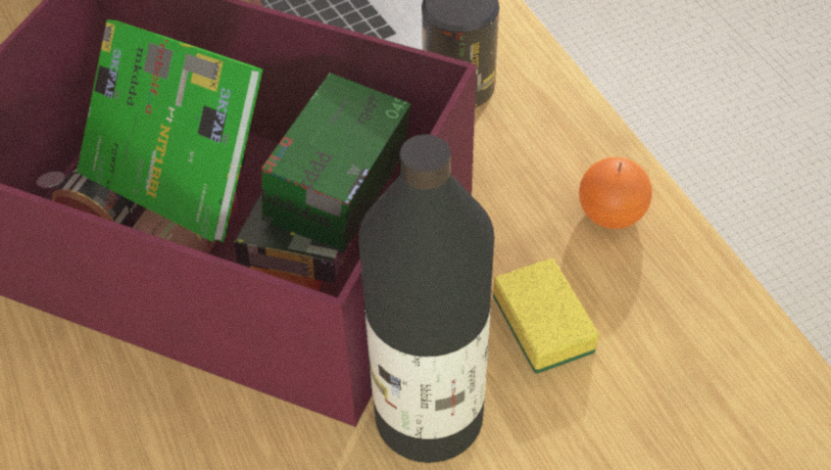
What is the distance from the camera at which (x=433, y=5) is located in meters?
1.05

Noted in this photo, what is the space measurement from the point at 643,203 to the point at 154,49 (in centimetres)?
43.8

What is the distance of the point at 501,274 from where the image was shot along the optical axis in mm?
992

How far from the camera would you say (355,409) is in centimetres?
88.1

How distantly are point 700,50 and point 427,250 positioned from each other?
1.50 meters

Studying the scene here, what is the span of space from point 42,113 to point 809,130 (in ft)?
4.47

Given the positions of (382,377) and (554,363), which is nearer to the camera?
(382,377)

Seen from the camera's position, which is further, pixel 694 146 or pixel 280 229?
pixel 694 146

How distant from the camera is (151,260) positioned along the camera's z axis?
2.713 ft

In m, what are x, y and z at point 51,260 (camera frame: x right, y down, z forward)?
(-0.291, 0.021, 0.894)

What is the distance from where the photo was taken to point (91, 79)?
1.07 m

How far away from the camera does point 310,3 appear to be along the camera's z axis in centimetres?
120.8

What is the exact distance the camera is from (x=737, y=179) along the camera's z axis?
185.3 centimetres

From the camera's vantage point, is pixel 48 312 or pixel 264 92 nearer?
pixel 48 312

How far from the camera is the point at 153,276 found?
0.84 meters

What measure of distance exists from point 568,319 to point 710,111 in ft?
3.72

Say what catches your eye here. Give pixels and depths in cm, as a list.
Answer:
- bottle (427, 305): 71.0 cm
- coin (50, 179): 99.6 cm

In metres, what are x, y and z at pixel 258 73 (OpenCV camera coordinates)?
(-0.117, -0.120, 0.835)
